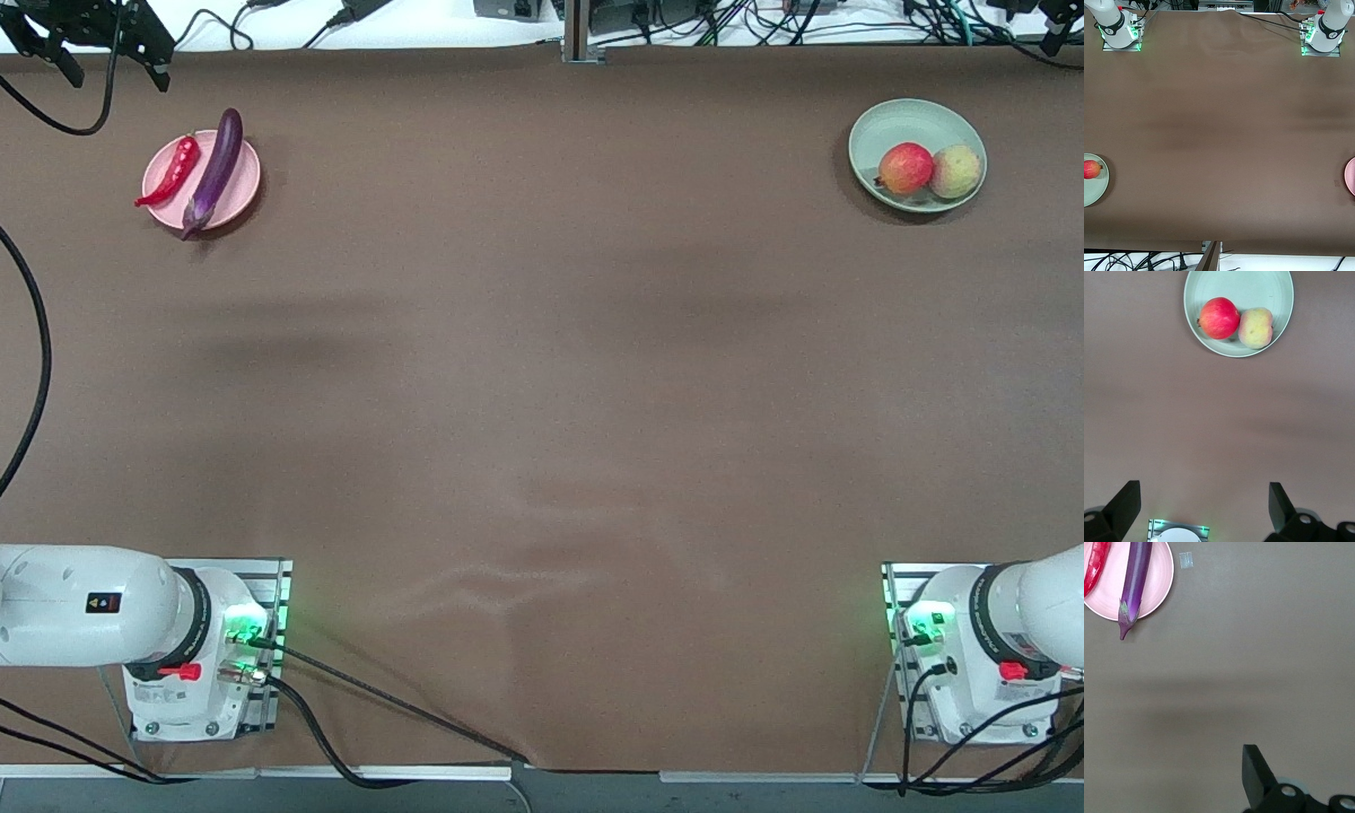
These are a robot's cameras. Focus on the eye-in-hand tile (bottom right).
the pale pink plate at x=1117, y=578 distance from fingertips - 44.5 centimetres
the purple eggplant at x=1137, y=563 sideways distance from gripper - Left: 6.5 centimetres
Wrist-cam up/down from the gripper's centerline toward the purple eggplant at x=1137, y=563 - Up
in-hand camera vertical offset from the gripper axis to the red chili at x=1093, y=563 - Up: 18.5 centimetres
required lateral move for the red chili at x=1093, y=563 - Left
